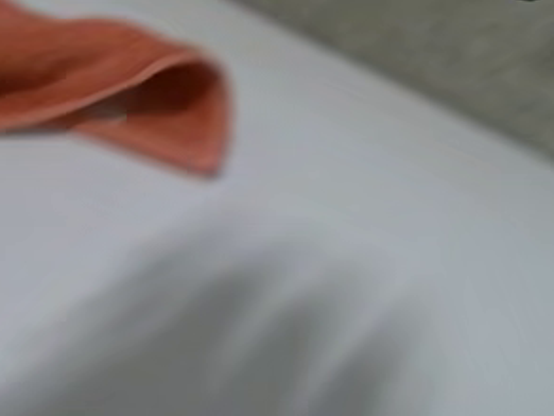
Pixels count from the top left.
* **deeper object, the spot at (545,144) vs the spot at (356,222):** spot at (545,144)
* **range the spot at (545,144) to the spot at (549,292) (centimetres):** 26.2
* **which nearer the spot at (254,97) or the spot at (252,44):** spot at (254,97)
